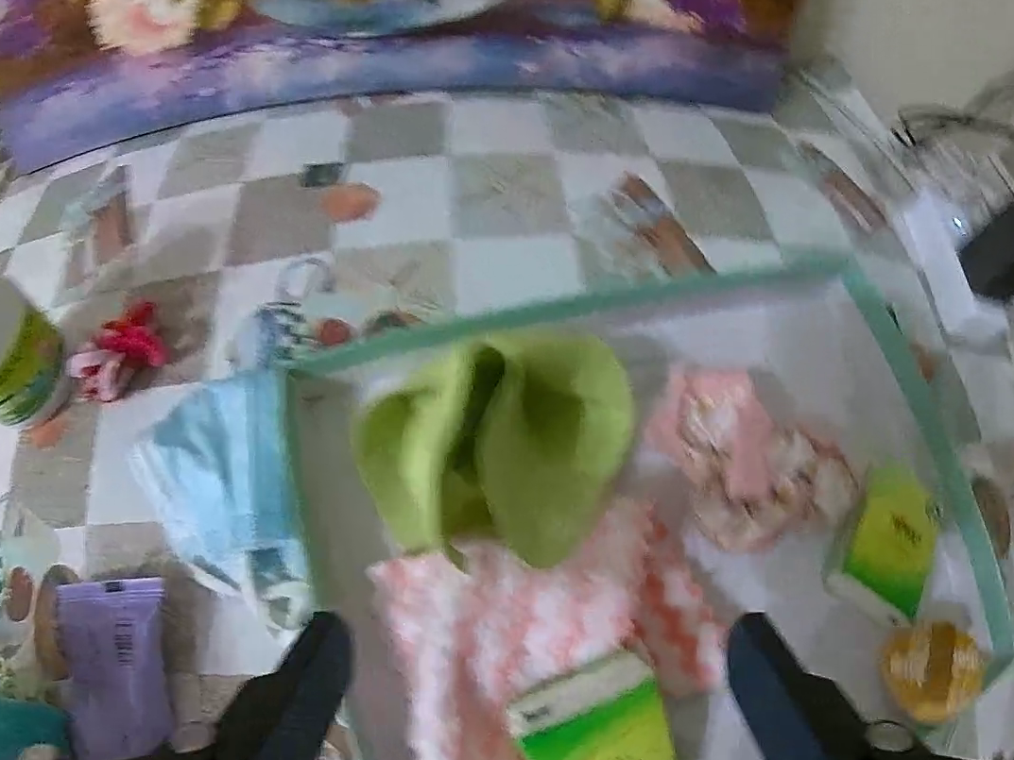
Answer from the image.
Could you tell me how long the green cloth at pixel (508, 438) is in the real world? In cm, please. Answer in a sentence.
The span of the green cloth at pixel (508, 438) along its longest direction is 10.8 cm.
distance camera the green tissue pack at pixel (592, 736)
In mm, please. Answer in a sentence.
The range from the camera to the green tissue pack at pixel (592, 736) is 163 mm.
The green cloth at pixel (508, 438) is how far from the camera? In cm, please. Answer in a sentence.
From the lens, the green cloth at pixel (508, 438) is about 18.6 cm away.
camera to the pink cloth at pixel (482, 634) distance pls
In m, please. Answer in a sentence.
The depth of the pink cloth at pixel (482, 634) is 0.179 m.
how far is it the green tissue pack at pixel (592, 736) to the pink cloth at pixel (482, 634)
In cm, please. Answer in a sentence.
The vector from the green tissue pack at pixel (592, 736) to the pink cloth at pixel (482, 634) has a length of 4.8 cm.
